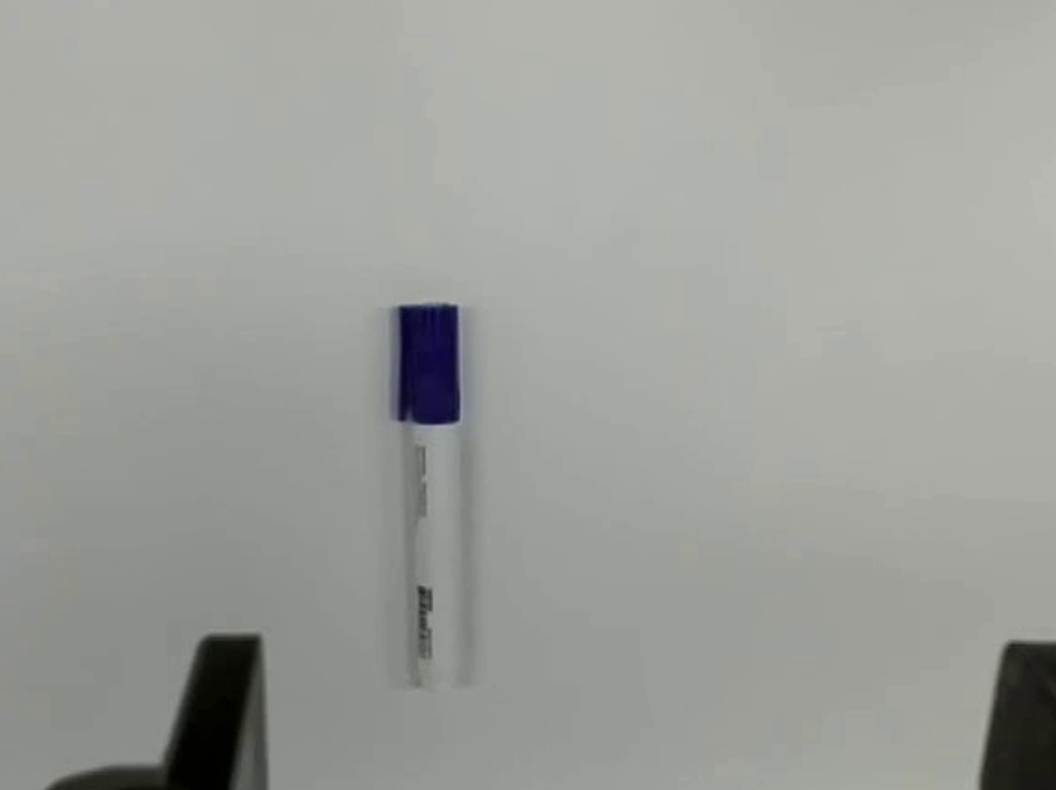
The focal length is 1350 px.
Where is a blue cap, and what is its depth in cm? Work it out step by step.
Location: (426, 323)
Endpoints: (428, 304), (428, 424)
Apparent size = 424 - 304 = 120 px
Actual size: about 3.8 cm
Depth = focal length * actual size / apparent size = 1350 * 3.8 / 120 = 42.8 cm
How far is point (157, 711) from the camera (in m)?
0.459
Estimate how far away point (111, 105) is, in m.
0.405
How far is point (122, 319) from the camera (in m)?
0.423
